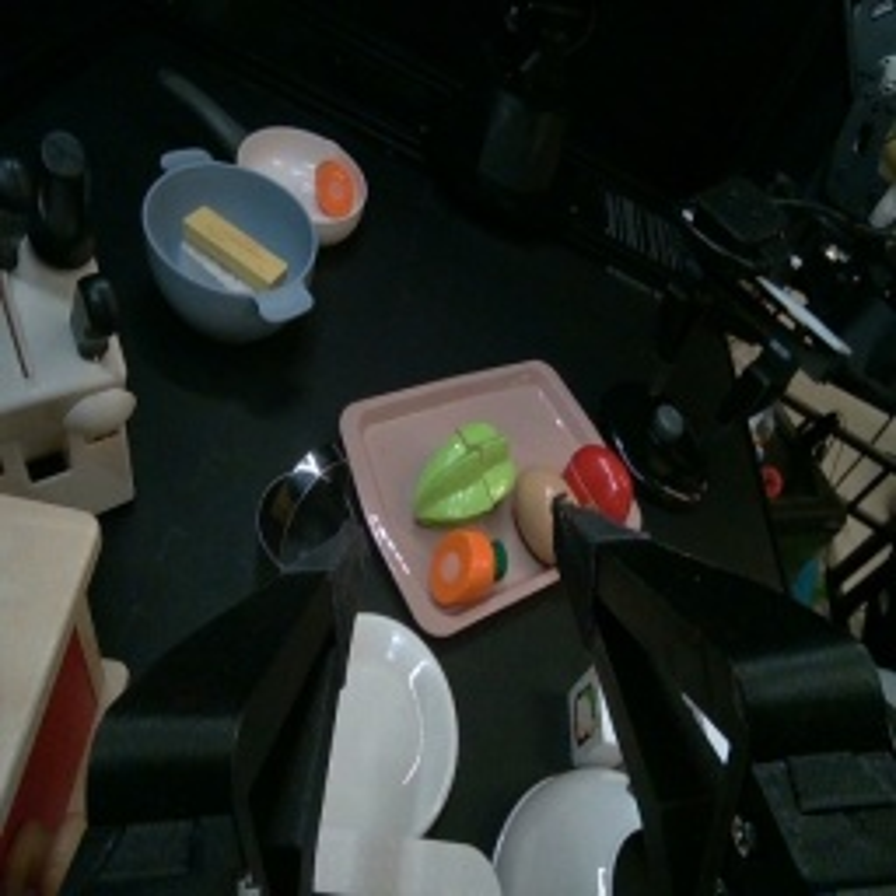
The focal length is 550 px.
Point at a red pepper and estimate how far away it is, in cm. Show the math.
Location: (603, 481)
Opposite edges: (569, 463), (631, 494)
Size in pixels = √((631 - 569)² + (494 - 463)²) = 69 px
True size ≈ 5.4 cm
Depth = focal length · true size / size in pixels = 550 · 5.4 / 69 = 43.0 cm
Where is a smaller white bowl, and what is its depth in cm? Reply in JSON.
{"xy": [309, 183], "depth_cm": 59.6}
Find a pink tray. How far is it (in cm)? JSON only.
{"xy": [379, 442], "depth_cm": 45.5}
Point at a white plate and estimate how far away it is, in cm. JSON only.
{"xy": [393, 715], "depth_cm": 33.5}
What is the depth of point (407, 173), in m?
0.683
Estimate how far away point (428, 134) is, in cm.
70.5
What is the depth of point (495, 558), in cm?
38.8
